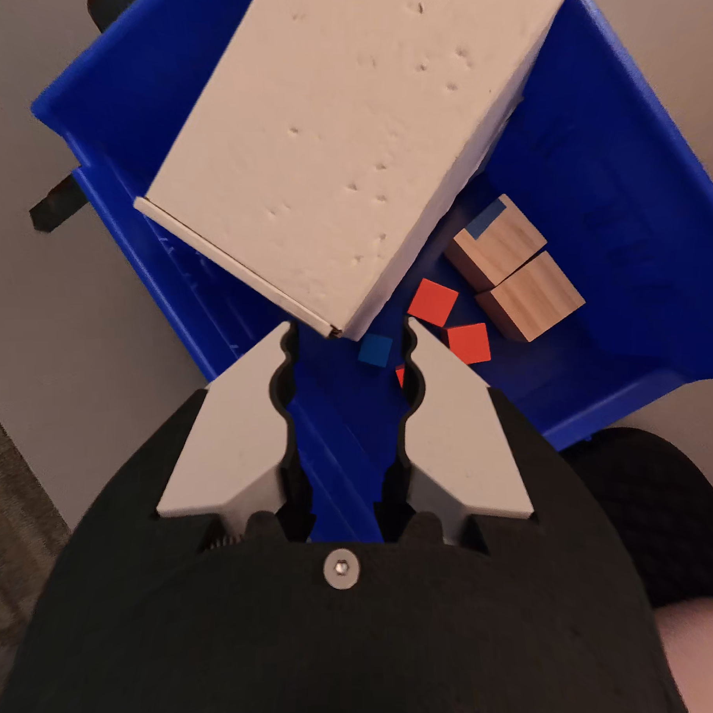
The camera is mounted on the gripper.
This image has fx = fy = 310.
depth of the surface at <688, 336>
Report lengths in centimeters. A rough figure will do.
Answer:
Around 16 centimeters
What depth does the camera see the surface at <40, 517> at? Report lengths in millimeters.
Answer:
Around 1163 millimeters
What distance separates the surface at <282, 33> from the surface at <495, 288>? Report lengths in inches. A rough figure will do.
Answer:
Around 6 inches
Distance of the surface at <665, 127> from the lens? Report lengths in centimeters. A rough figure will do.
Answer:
Around 12 centimeters
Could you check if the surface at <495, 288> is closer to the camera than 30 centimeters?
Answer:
Yep
